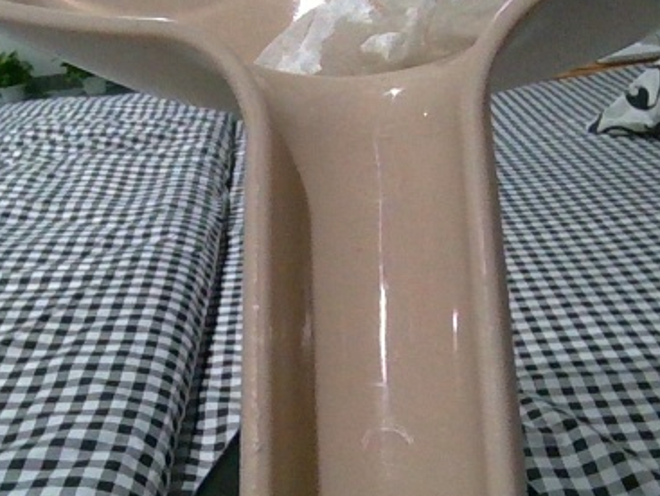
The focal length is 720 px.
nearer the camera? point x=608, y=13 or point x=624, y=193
Point x=608, y=13.
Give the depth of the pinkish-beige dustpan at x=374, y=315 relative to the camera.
3.5 in.
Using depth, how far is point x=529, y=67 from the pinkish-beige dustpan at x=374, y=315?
1.7 in.
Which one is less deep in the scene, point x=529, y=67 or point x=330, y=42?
Point x=529, y=67.
